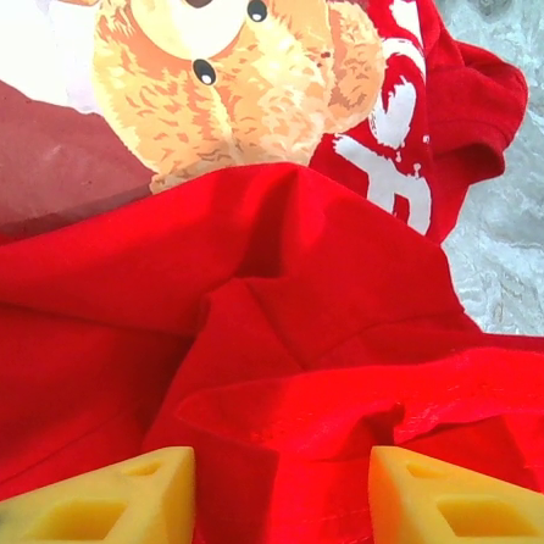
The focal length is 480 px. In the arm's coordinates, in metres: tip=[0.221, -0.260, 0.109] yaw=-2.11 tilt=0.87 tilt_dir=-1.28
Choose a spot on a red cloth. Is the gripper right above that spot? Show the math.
Red cloth: pixel (249, 316)
Where the gripper would land: (282, 473)
Offset right in the picture ~ 0.018 m (measured in the arm's xy plane; from this camera angle, the point appears left of the landing spot)
Offset up in the picture ~ 0.035 m
Picture right, in the arm's axes = (cos(yaw), sin(yaw)) = (cos(-2.11), sin(-2.11)) = (-0.513, -0.858)
Picture up, in the arm's axes = (-sin(yaw), cos(yaw)) = (0.858, -0.513)
Move = offset right * picture right + offset up * picture up = 0.018 * (-0.513, -0.858) + 0.035 * (0.858, -0.513) = (0.021, -0.033) m
New position = tip + move = (0.221, -0.260) + (0.021, -0.033) = (0.242, -0.293) m
Length of the move = sqrt(0.021**2 + (-0.033)**2) = 0.039 m
Lined up (within 0.02 m)? 0.039 >= 0.02, so no
